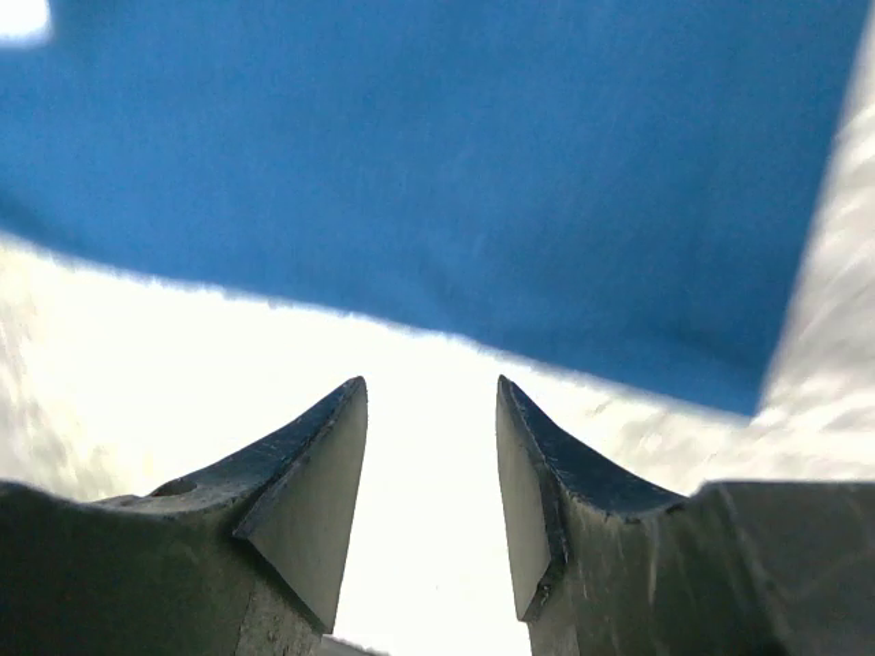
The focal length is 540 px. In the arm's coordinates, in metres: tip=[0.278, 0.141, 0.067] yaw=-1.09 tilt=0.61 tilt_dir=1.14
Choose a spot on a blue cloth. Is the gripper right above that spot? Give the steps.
Blue cloth: at (569, 183)
Going straight down, the gripper lands at: (494, 322)
Gap right in the image: about 0.023 m
Gap up in the image: about 0.050 m
Image right, in the arm's axes = (cos(yaw), sin(yaw)) = (cos(-1.09), sin(-1.09)) = (0.462, -0.887)
Image up, in the arm's axes = (-sin(yaw), cos(yaw)) = (0.887, 0.462)
Move = gap right * image right + gap up * image up = 0.023 * (0.462, -0.887) + 0.050 * (0.887, 0.462) = (0.055, 0.003) m
New position = tip + move = (0.278, 0.141) + (0.055, 0.003) = (0.333, 0.144) m
Length of the move = sqrt(0.055^2 + 0.003^2) = 0.055 m
Lined up (within 0.02 m)? 0.055 >= 0.02, so no
